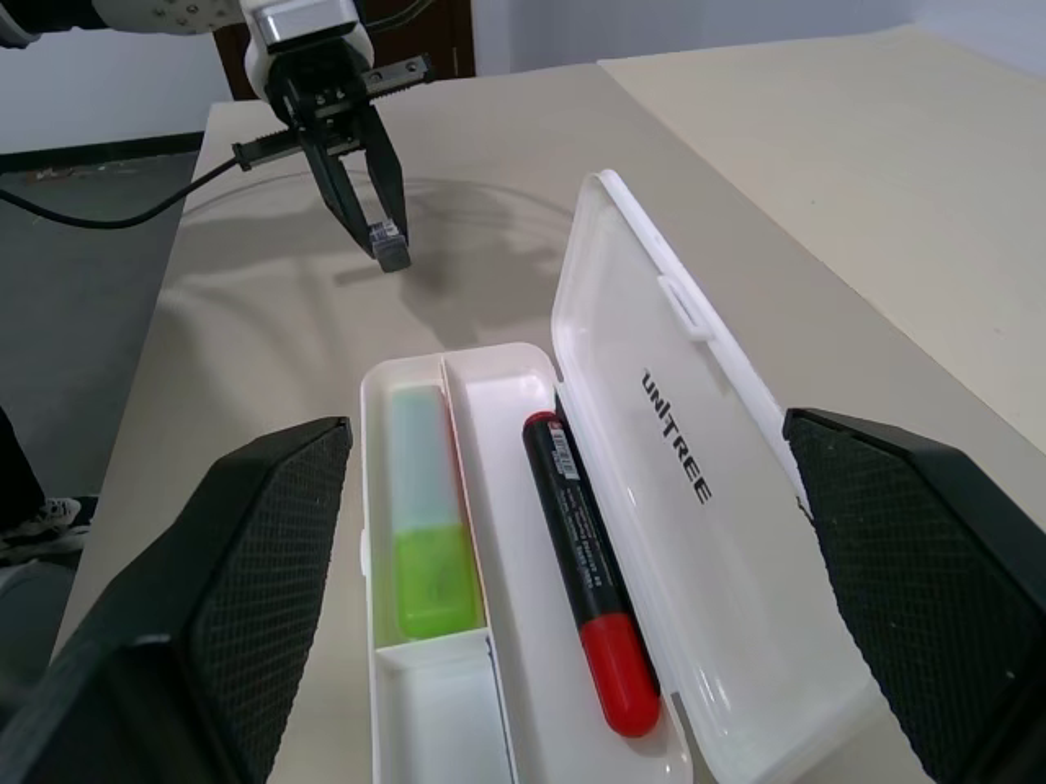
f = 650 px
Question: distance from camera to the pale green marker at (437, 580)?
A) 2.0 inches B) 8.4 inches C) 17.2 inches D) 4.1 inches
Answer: B)

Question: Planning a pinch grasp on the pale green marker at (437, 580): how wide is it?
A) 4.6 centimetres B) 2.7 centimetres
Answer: B)

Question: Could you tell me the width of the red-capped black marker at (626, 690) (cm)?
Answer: 1.8 centimetres

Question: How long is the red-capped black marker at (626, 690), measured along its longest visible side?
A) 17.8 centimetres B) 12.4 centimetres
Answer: B)

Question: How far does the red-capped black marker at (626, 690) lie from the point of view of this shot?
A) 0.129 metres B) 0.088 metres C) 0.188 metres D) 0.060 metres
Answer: C)

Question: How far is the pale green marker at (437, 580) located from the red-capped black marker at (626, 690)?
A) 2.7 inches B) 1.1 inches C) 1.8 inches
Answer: A)

